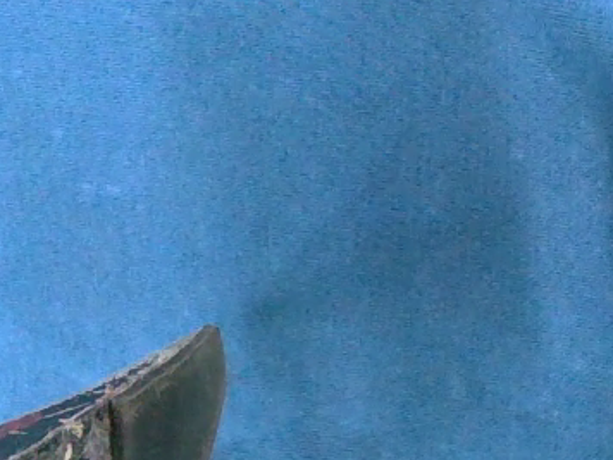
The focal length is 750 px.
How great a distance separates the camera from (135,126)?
16.5 cm

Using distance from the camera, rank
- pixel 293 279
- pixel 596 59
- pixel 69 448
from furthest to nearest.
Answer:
pixel 293 279, pixel 596 59, pixel 69 448

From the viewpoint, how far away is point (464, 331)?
15.0cm

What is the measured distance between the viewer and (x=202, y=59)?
0.159 meters

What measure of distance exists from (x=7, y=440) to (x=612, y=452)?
0.110 metres

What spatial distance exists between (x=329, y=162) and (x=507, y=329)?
0.162 ft

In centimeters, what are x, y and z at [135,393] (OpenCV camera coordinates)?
(-2.4, 2.4, 11.5)

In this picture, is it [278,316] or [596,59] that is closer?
[596,59]

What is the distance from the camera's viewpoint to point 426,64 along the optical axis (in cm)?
14.5

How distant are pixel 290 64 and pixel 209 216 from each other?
0.117 ft

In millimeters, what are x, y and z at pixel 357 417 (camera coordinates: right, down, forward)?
(11, 40, 159)

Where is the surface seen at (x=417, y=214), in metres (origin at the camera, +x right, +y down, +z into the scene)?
(0.023, -0.003, 0.149)

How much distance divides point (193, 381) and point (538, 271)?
0.068 meters

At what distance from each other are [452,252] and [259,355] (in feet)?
0.155

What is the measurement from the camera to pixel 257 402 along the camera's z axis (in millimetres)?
165

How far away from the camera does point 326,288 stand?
0.157 meters

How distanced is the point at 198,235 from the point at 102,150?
0.088 feet

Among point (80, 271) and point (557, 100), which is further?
point (80, 271)

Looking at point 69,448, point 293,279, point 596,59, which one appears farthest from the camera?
point 293,279

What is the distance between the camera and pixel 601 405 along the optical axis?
14.3 centimetres

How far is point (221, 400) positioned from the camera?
0.154 metres

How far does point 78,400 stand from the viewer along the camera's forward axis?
0.373ft

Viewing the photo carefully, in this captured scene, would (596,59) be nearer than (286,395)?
Yes
